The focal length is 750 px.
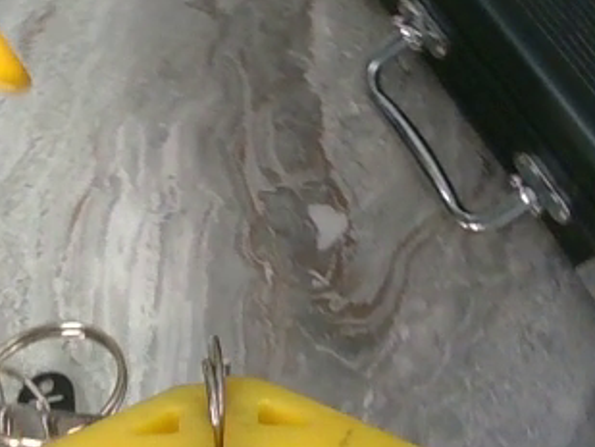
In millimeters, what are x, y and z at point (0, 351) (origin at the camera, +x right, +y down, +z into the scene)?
(-116, 50, 291)

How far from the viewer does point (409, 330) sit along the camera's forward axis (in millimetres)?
341

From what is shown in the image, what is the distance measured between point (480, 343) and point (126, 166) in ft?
0.57

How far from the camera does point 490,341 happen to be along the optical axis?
0.35 m

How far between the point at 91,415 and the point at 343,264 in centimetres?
12.6

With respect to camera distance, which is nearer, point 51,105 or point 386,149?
point 51,105

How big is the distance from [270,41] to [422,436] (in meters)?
0.20

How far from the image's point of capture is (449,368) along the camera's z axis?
34.0 cm

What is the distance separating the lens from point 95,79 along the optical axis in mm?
347

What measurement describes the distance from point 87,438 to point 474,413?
0.918ft

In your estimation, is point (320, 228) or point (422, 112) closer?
point (320, 228)

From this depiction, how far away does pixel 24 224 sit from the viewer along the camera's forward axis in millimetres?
314

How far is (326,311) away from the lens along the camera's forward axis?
1.098ft

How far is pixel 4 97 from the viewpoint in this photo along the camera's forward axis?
1.089ft

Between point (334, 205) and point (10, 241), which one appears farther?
point (334, 205)

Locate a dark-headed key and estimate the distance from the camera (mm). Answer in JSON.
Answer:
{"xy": [41, 397], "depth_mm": 291}

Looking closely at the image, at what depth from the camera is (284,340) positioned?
0.33m

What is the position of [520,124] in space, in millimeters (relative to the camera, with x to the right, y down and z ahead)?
(100, -45, 349)
